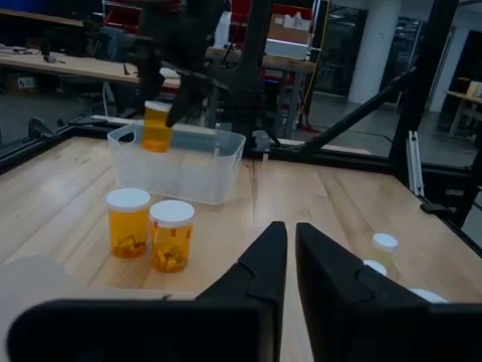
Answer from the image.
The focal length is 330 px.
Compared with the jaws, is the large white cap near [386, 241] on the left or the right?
Right, no doubt.
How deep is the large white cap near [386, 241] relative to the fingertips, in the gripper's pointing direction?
About 8.6 in along the axis.
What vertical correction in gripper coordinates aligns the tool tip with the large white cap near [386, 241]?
It's 5.0 in down.
